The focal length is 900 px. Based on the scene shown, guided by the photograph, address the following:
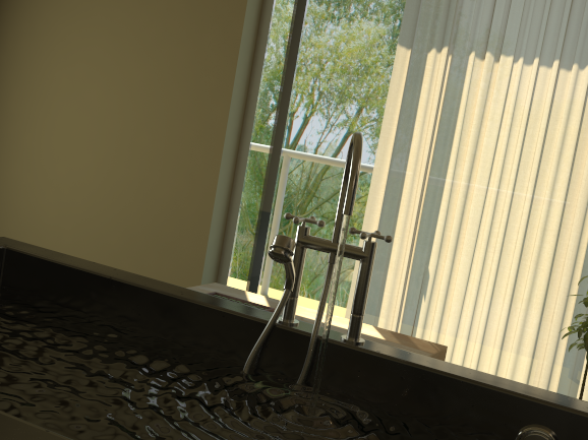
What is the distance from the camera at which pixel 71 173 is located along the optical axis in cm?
506

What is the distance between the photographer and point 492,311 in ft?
13.2

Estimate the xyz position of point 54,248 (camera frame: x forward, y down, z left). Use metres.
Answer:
(5.13, 0.16, 1.37)

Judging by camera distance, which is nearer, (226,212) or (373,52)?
(373,52)

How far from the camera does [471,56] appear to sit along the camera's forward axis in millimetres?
4035

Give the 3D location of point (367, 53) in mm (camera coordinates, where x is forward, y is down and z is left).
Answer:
(4461, -826, -364)

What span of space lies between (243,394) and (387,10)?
2.94 meters

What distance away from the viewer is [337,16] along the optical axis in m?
4.52

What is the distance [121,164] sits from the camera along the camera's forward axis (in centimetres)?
491

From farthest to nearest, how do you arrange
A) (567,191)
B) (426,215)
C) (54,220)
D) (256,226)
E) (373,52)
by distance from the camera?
(54,220) > (256,226) > (373,52) > (426,215) > (567,191)

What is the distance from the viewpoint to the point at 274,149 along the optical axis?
4700mm

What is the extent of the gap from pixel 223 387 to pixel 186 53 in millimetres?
3095

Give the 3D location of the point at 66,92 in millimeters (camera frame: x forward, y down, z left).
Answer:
(5059, -721, 1289)

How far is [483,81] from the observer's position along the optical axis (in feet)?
13.2

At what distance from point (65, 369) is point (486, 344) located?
8.48ft

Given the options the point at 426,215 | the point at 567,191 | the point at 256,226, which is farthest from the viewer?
the point at 256,226

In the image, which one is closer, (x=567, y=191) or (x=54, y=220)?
(x=567, y=191)

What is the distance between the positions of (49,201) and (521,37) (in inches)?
109

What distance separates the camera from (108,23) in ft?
16.2

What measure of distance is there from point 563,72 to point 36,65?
2947mm

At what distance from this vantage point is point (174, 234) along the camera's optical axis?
15.7ft

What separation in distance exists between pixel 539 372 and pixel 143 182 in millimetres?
2250
